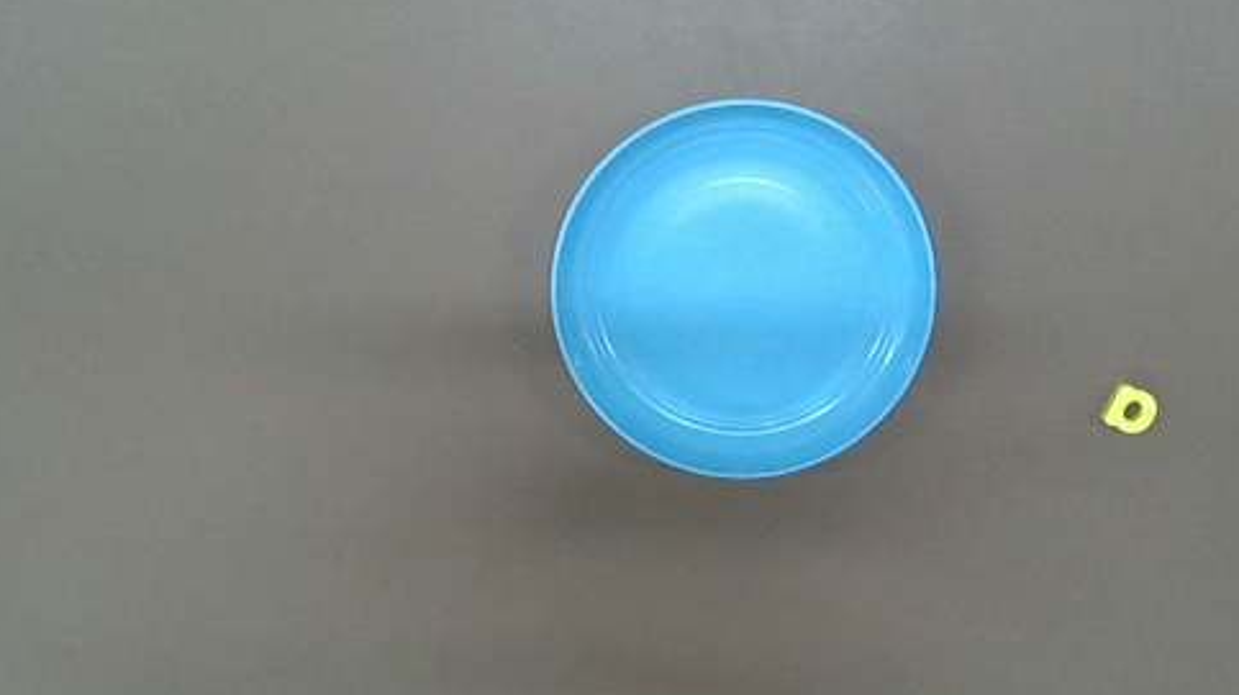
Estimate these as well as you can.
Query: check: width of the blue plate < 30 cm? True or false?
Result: true
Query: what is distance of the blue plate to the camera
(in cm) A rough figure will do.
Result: 53
